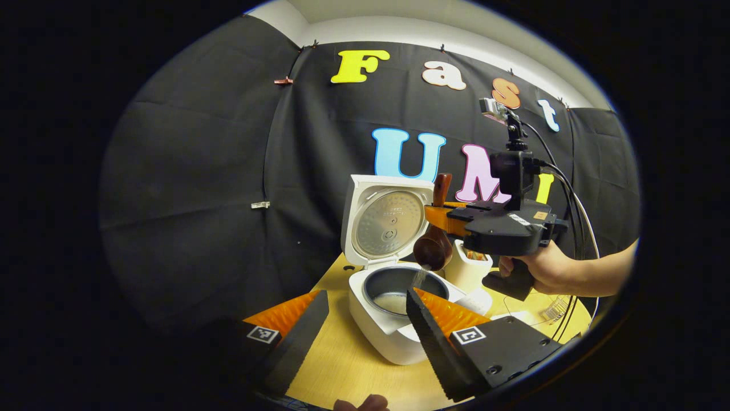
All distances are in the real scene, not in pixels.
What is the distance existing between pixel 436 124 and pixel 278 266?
1.19 meters

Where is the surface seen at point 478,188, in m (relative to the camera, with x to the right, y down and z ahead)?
(0.545, -0.116, 0.762)

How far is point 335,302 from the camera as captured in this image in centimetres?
49.1

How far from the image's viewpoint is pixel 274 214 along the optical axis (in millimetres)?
864

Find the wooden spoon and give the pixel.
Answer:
[433,248]

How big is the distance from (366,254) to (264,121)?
831 mm

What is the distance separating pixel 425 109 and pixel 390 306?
913 millimetres

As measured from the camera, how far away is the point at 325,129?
2.548 feet

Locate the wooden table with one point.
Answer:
(342, 365)

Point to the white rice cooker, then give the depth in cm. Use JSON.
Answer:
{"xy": [393, 337], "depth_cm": 23.6}

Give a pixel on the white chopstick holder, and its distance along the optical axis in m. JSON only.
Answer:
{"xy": [470, 265], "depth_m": 0.509}

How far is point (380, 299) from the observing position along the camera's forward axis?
1.490 ft

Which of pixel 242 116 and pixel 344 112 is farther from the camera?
pixel 344 112

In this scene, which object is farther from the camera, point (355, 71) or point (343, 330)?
point (355, 71)

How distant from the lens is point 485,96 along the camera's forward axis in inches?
25.05

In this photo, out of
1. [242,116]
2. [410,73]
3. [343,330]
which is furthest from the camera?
[410,73]

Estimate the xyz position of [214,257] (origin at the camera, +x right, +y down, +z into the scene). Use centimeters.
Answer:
(-63.1, 23.0, 54.2)

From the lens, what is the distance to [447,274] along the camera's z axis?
64.4 cm

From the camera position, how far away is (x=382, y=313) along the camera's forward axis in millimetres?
314

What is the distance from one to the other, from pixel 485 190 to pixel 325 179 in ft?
2.56

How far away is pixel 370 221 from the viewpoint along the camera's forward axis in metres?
0.42

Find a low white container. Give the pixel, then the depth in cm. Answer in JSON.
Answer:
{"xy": [478, 299], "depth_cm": 27.1}
